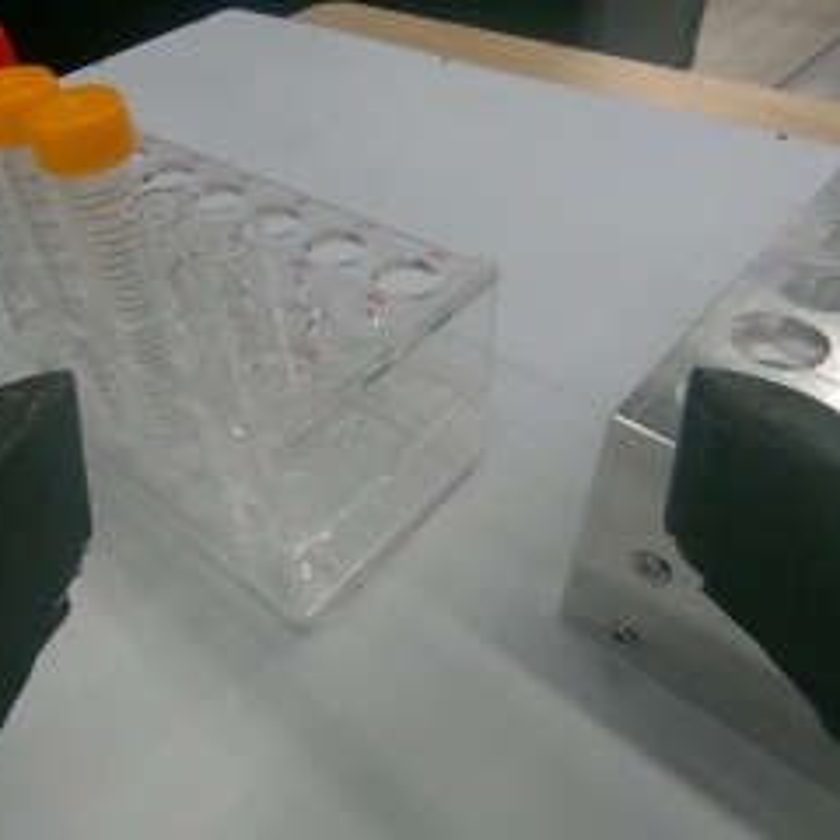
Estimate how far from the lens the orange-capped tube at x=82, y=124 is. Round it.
Roughly 0.15 metres from the viewpoint.
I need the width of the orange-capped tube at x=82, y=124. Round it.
0.02 metres or so.
